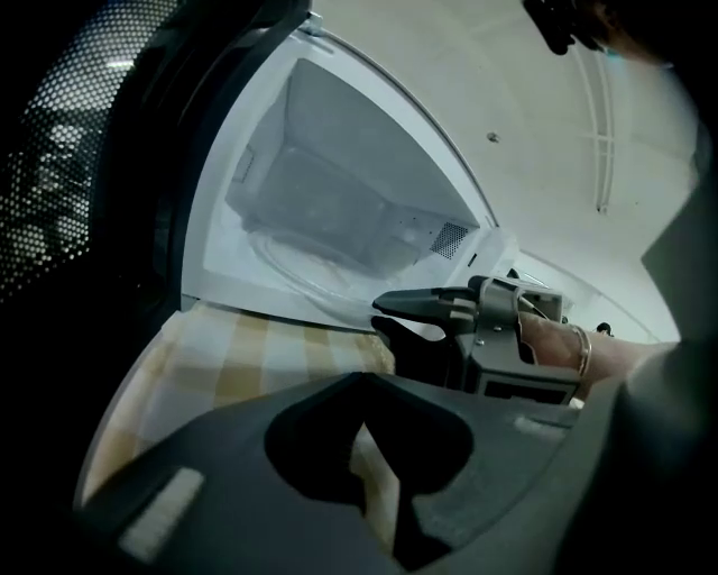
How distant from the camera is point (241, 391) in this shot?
9.1 centimetres

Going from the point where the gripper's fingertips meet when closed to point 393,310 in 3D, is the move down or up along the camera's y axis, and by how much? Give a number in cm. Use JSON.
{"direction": "up", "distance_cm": 3.7}

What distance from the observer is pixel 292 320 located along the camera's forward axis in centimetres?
18.2

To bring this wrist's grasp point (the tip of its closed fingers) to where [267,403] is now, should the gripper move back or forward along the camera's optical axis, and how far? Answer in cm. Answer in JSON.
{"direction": "back", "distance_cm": 4.9}

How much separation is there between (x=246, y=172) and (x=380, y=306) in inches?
11.17

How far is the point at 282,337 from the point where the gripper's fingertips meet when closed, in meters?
0.095

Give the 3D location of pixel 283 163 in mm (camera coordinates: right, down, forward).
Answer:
(-149, -243, 268)

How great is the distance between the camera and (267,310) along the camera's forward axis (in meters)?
0.147

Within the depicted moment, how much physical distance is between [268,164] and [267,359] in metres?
0.324

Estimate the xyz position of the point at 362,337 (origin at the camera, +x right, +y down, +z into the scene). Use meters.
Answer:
(0.004, 0.068, 0.230)

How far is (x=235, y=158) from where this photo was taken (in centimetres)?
8.3

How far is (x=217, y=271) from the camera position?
111 millimetres

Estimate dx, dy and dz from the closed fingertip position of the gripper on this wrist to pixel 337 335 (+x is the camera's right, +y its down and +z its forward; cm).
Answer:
(-3.7, 0.5, 9.5)

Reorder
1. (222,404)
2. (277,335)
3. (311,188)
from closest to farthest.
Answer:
(222,404) → (277,335) → (311,188)

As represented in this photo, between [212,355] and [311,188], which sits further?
[311,188]

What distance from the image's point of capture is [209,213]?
8.8 cm

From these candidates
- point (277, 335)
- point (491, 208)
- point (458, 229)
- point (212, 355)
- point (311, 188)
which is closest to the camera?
point (212, 355)

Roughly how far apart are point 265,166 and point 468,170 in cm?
31.8

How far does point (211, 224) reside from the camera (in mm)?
93

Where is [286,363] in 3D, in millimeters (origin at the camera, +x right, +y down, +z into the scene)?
(-63, 64, 132)

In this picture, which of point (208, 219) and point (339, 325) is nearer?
point (208, 219)

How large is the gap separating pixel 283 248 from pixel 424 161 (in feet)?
0.694

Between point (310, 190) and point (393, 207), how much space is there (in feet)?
0.624

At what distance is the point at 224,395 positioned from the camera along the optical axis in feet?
0.265

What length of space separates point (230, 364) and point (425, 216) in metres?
0.346

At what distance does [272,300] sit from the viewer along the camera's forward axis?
145mm

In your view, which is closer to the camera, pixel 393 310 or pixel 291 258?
pixel 393 310
